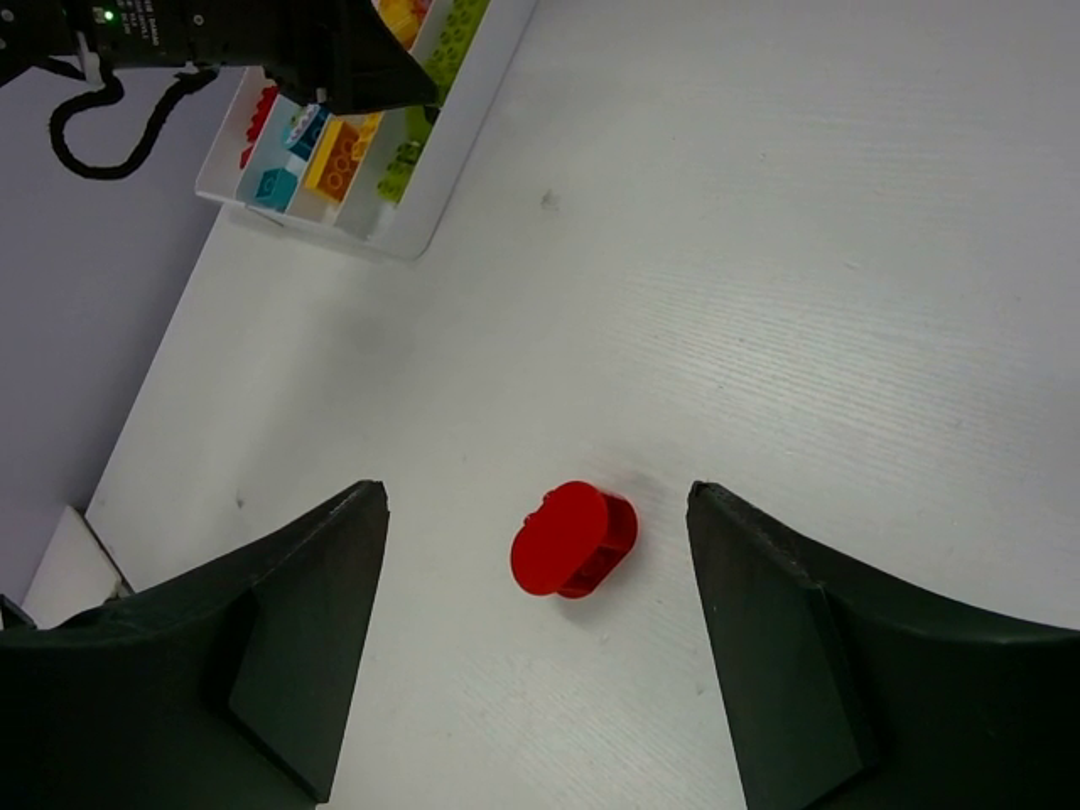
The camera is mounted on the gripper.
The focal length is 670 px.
The physical width of the rounded red lego comes out to 2.5 inches.
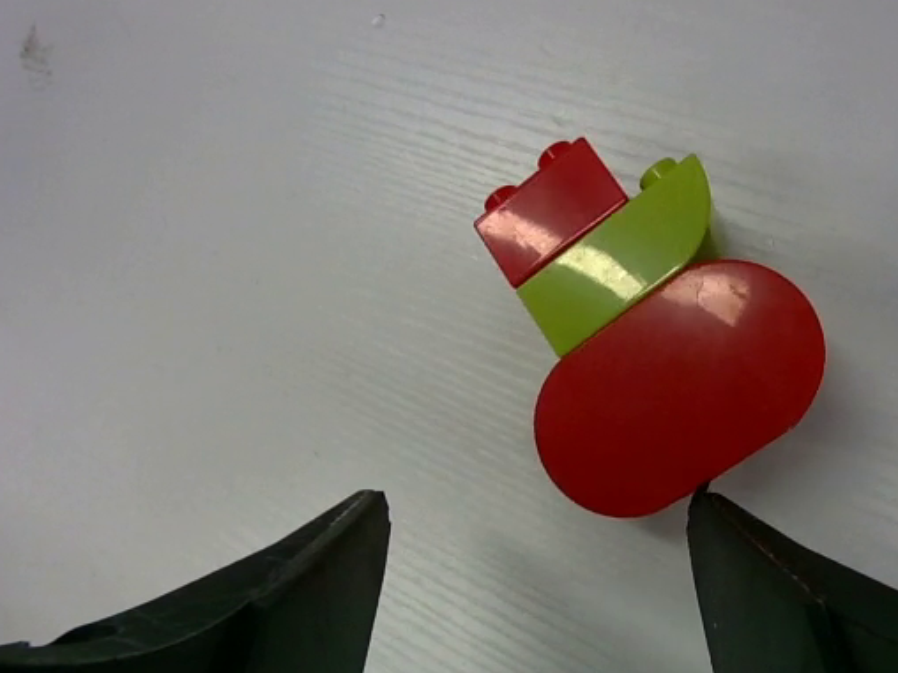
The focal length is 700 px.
The physical width of the lime green lego comes out to 0.7 inches.
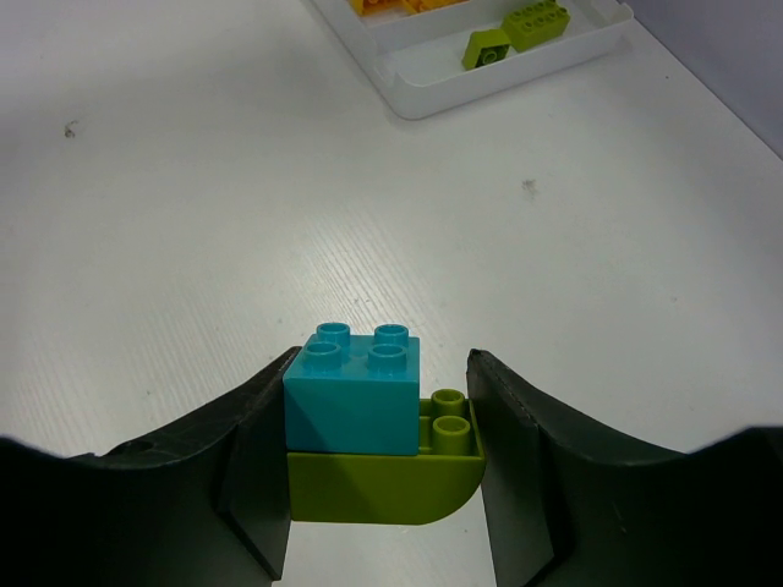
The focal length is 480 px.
The physical width of the cyan brick at x=351, y=385 comes out to 1.2 inches.
